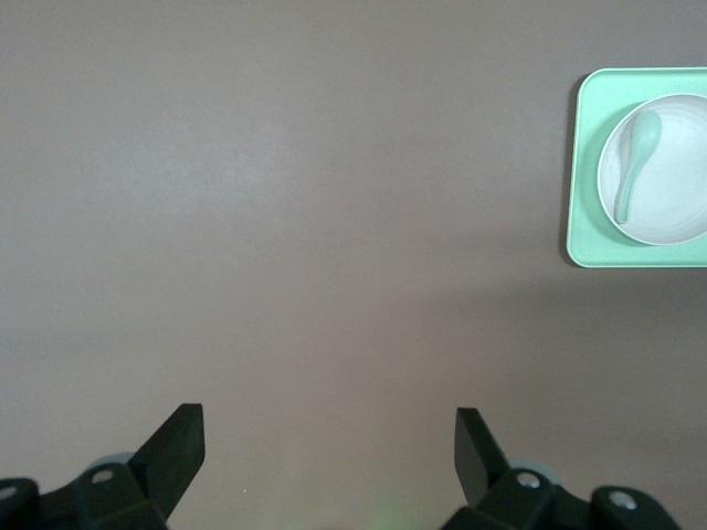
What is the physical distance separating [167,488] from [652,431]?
2.474 feet

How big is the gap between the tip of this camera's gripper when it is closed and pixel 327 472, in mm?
568

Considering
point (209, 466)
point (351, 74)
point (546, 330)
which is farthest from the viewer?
point (209, 466)

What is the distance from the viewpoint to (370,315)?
62.9cm

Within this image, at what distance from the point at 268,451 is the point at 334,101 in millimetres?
531

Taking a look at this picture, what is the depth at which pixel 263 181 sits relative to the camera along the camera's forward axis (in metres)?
0.600

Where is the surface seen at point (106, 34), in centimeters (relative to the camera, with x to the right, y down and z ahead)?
(-33.7, -31.7, 57.2)

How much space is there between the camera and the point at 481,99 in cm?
57.7

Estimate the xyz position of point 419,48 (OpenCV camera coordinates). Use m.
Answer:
(0.083, -0.296, 0.568)

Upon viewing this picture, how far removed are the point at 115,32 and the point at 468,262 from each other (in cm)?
57.7

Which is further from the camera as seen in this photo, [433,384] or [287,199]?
[433,384]

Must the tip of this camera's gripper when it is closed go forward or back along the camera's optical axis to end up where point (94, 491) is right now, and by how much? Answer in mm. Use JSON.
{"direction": "back", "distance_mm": 65}

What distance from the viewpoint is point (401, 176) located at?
23.47 inches

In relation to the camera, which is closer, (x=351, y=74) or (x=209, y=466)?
(x=351, y=74)

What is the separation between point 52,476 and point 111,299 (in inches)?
12.39

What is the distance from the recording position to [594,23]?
0.559 meters

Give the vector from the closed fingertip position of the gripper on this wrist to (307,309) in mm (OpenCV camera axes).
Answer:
(-62, -4, 465)

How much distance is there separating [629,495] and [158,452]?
4.67 inches

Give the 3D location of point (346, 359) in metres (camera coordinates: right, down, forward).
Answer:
(-0.016, 0.134, 0.640)

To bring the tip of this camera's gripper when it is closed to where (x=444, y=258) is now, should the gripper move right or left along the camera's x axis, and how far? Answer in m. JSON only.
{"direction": "right", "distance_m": 0.136}

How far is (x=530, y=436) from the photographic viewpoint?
654 millimetres

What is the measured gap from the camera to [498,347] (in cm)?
63.3

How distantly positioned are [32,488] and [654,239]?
0.697 metres

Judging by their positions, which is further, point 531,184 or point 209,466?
point 209,466

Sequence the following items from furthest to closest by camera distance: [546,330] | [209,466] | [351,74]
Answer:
[209,466], [546,330], [351,74]

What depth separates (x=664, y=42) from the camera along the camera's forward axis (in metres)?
0.562

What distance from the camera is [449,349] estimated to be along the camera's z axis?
2.084 feet
